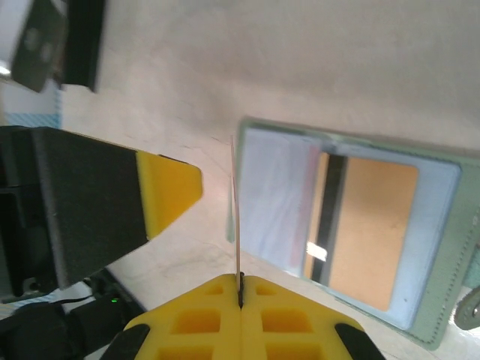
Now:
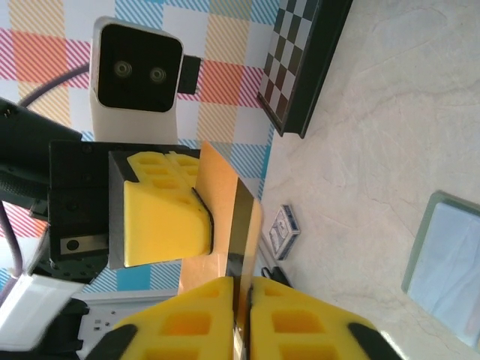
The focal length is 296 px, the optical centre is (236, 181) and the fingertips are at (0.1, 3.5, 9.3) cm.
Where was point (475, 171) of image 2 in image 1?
[274, 85]
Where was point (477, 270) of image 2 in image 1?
[293, 192]
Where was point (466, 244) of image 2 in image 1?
[279, 167]
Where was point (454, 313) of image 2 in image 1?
[278, 247]
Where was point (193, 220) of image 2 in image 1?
out of view
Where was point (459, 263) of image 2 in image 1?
[276, 191]
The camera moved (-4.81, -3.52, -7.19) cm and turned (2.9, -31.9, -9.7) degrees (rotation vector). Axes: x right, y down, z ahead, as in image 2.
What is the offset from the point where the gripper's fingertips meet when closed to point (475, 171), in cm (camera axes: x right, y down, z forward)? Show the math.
Same point in image 1: (274, 85)
Lens distortion: small
With the camera's turn undone = (274, 85) rotated by (-2.9, 31.9, 9.7) degrees = (496, 103)
Parallax in y = 103 - 171 = -68 px
Pixels from centre = 103 - 181 = -78 px
Depth = (focal length * move down - pixels from centre * move ahead) / parallax = (296 * (-3.52) - (-78) * (-7.19)) / (-68) = (-1041.92 - 560.82) / (-68) = -1602.74 / (-68) = 23.6 cm
Right of the camera ~ 19.3 cm
Down from the camera ~ -0.8 cm
Offset = (right, down, depth) - fingertips = (19.3, -0.8, 23.6) - (0.1, 3.5, 9.3) = (19.2, -4.3, 14.3) cm
Would the fingertips close on that exact spot? no
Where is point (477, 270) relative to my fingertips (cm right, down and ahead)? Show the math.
Same point in image 1: (293, 192)
Lens distortion: small, but the point shifts too little to triangulate reliably
Estimated depth ~ 22.0 cm
Right of the camera ~ 18.1 cm
Down from the camera ~ 6.7 cm
Offset = (right, down, depth) - fingertips = (18.1, 6.7, 22.0) - (0.1, 3.5, 9.3) = (18.0, 3.2, 12.7) cm
Would the fingertips close on that exact spot? no
